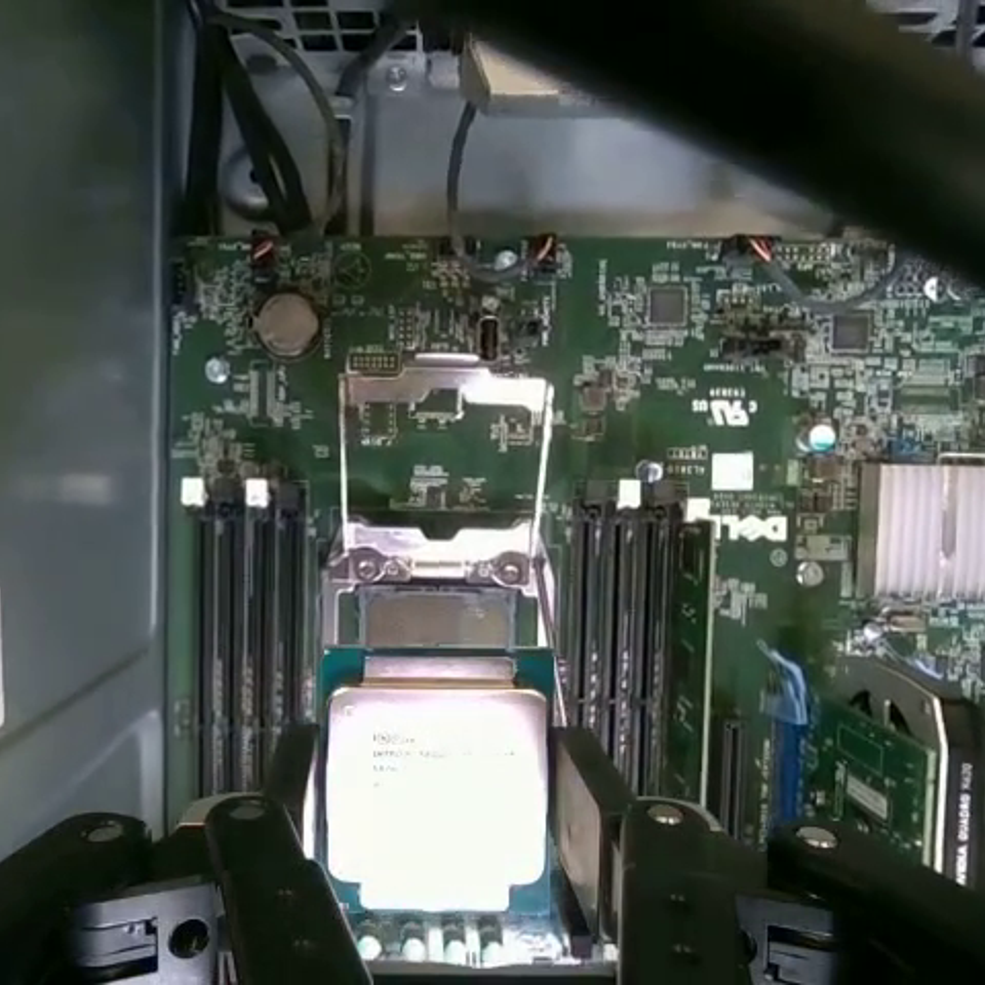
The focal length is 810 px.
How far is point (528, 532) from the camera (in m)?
0.260
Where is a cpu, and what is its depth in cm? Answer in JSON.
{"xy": [436, 789], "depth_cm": 15.0}
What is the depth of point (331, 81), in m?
0.276
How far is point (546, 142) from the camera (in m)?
0.276
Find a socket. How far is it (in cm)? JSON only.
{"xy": [436, 618], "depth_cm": 26.6}
